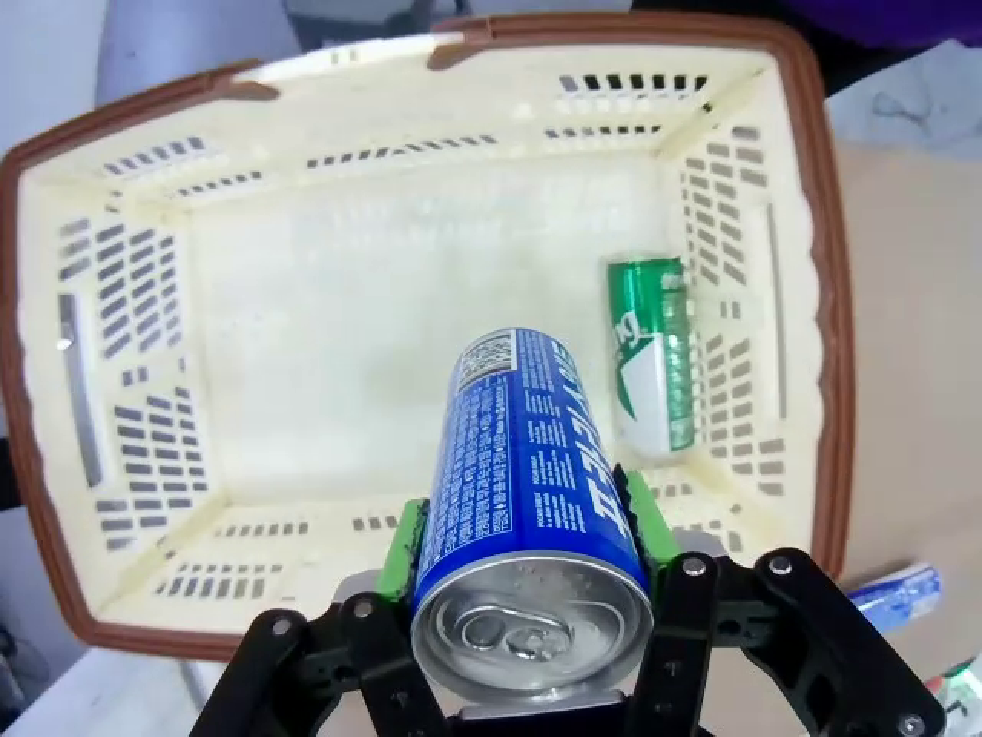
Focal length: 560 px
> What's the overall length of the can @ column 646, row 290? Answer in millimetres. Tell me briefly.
Somewhere around 127 millimetres.
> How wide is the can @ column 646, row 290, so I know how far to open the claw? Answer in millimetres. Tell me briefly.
Around 50 millimetres, I'd say.
